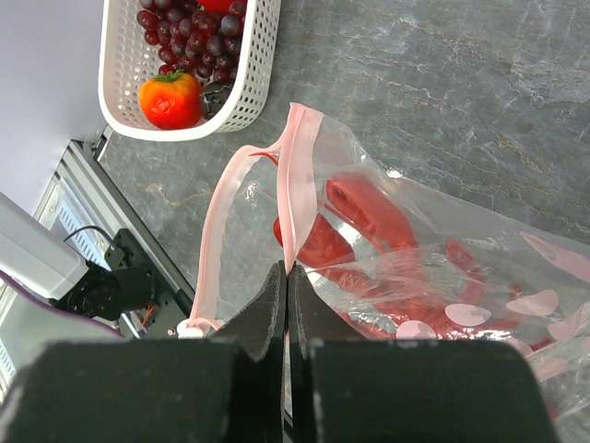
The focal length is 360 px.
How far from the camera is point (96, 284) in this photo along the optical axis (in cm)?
44.0

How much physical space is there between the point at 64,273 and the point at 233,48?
314 millimetres

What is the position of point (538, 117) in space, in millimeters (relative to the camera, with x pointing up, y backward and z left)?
(93, -316, -218)

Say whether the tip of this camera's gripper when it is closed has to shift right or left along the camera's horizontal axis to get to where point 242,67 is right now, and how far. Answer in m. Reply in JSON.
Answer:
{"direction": "left", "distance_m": 0.048}

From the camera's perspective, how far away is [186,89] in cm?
43.5

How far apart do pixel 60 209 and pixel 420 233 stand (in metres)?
0.64

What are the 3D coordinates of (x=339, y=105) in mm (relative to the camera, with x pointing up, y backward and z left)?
(131, -404, -52)

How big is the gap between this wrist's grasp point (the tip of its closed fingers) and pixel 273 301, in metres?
0.05

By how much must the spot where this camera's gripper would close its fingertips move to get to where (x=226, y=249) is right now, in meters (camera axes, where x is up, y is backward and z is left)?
(-0.015, -0.333, 0.087)

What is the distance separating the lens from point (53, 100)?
1.909 ft

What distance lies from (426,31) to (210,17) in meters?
0.23

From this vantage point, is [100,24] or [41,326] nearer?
[100,24]

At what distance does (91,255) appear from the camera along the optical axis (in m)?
0.62

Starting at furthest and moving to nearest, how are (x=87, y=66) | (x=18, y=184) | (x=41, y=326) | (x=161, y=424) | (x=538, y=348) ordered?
1. (x=41, y=326)
2. (x=18, y=184)
3. (x=87, y=66)
4. (x=538, y=348)
5. (x=161, y=424)

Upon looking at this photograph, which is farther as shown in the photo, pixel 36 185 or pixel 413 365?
pixel 36 185

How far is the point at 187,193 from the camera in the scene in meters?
0.51

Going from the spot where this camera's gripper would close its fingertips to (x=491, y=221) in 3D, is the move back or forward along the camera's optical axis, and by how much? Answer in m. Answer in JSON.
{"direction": "forward", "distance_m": 0.185}

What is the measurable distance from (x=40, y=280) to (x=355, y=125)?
1.241ft

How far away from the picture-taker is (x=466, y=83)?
0.34m

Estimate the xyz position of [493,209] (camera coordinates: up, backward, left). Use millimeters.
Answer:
(12, -334, -187)

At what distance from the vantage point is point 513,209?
0.33 metres

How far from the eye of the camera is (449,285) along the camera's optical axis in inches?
12.97

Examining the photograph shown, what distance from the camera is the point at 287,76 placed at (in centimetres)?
43.5

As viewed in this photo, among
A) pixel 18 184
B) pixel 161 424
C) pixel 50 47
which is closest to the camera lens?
pixel 161 424

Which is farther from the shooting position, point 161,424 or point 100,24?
point 100,24

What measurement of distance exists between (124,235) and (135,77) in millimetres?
235

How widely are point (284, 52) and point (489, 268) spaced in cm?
33.2
